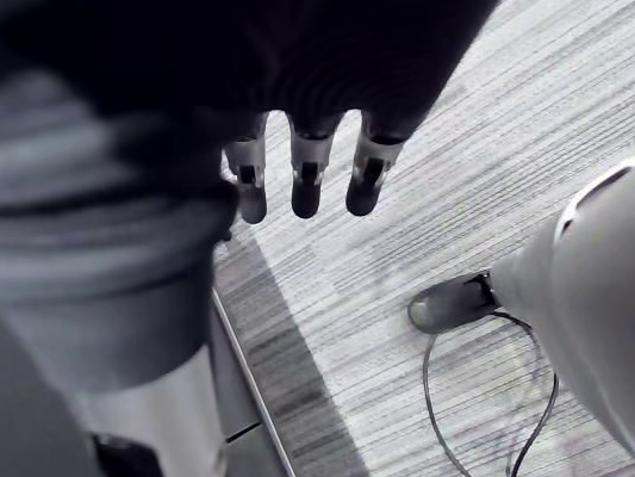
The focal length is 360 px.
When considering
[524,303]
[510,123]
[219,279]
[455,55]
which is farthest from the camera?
[219,279]

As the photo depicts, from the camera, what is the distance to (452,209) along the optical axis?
1.802 feet

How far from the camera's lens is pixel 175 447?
0.374ft

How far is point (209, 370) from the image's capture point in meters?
0.118

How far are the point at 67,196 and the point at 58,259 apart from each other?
0.044 feet

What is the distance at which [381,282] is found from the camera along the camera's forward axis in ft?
1.844

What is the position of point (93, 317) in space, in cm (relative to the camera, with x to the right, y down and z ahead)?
(-4.7, 1.7, 7.2)

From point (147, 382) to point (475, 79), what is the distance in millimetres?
618

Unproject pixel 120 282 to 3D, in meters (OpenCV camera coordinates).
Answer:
(-0.034, 0.007, 0.060)

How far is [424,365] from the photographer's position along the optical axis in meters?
0.530

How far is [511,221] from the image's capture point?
0.526 metres

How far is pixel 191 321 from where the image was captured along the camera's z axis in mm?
96

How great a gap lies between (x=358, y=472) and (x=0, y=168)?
607 mm

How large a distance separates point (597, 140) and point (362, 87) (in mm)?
582

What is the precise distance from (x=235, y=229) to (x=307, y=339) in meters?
0.235

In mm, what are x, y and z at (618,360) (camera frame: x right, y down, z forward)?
(118, 48, 147)

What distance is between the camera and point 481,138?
0.552 meters

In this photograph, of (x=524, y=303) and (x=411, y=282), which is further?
(x=411, y=282)

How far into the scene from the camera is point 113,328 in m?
0.075

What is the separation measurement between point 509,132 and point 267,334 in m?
0.481

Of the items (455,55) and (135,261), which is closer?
(135,261)

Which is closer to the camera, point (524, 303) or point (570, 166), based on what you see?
point (524, 303)

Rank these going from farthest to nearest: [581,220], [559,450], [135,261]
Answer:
1. [559,450]
2. [581,220]
3. [135,261]
